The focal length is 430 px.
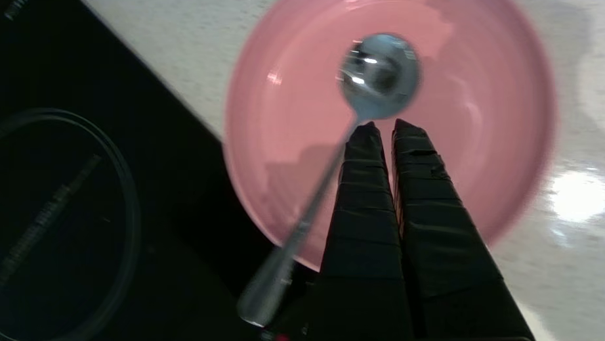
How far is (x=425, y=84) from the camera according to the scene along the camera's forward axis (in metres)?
0.255

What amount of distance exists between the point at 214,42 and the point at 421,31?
0.150m

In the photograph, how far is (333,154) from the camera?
10.78 inches

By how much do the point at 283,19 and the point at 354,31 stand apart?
0.045 metres

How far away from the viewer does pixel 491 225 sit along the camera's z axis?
214mm

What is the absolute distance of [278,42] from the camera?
27.6cm

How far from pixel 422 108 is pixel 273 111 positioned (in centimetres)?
9.6

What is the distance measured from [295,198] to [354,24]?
0.117m

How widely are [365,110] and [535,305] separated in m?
0.151

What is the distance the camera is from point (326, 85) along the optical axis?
0.276 meters

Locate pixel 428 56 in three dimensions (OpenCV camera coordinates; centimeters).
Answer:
(7.8, -7.0, 25.4)

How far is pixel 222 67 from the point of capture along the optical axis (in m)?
0.315

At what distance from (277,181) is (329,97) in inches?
2.50

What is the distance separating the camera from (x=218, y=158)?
30.9 centimetres

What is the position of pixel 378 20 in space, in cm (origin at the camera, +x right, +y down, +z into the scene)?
(4.8, -9.4, 26.4)

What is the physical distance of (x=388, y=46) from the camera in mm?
260

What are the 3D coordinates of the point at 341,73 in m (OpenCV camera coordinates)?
(0.025, -0.062, 0.272)

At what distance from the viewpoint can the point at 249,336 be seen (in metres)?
0.294
